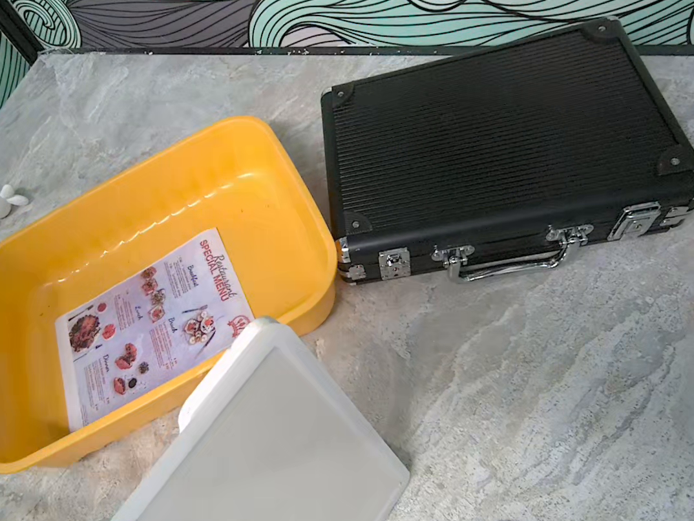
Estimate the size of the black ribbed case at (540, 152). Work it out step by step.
Real size ≈ 29.3 cm
Edges: (330, 206), (675, 118)
Apparent size = √((675 - 330)² + (206 - 118)²) = 356 px
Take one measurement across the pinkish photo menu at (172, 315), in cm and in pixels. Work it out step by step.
Real size ≈ 20.8 cm
Edges: (63, 381), (237, 277)
Apparent size = √((237 - 63)² + (381 - 277)²) = 203 px
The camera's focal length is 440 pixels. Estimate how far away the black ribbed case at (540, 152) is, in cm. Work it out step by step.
Distance = focal length · real size / apparent size = 440 · 29.3 / 356 = 36.2 cm
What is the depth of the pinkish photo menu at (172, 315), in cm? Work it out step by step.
Distance = focal length · real size / apparent size = 440 · 20.8 / 203 = 45.1 cm
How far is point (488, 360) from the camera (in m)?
0.37
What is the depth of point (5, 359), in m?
0.45
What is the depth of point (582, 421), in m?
0.34
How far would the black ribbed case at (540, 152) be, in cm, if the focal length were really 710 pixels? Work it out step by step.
Distance = focal length · real size / apparent size = 710 · 29.3 / 356 = 58.4 cm
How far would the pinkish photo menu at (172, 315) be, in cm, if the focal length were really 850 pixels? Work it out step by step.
Distance = focal length · real size / apparent size = 850 · 20.8 / 203 = 87.1 cm
